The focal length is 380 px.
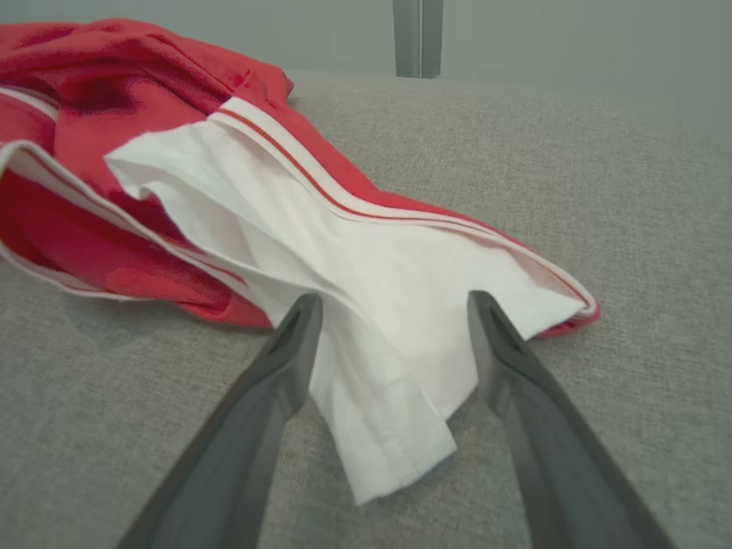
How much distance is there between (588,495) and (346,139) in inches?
8.50

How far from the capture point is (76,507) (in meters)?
0.117

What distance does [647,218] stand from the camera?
6.62 inches

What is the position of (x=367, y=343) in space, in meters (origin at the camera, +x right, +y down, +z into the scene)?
(0.000, 0.020, 0.111)

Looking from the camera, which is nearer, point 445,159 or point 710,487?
point 710,487

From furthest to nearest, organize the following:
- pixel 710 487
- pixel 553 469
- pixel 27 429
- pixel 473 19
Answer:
pixel 473 19
pixel 27 429
pixel 710 487
pixel 553 469

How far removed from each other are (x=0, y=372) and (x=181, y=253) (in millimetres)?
95

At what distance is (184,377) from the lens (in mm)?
138

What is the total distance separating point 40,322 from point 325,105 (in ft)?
0.687

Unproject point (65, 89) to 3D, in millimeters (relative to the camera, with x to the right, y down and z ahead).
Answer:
(-121, -75, 151)

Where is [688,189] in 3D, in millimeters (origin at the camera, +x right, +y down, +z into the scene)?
(163, -43, 181)

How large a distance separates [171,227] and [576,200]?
17.8 cm

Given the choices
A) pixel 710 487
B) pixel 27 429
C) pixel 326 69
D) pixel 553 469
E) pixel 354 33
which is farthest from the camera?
pixel 326 69

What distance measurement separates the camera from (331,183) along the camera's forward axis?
0.512ft

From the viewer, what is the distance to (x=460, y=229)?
133 mm

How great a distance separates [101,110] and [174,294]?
0.086m

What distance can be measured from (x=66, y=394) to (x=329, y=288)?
0.108 metres

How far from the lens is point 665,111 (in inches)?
9.37

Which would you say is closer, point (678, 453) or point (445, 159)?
point (678, 453)

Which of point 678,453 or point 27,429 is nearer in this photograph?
point 678,453

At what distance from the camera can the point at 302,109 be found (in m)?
0.267

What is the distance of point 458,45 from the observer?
555 millimetres

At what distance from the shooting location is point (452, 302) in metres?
0.121
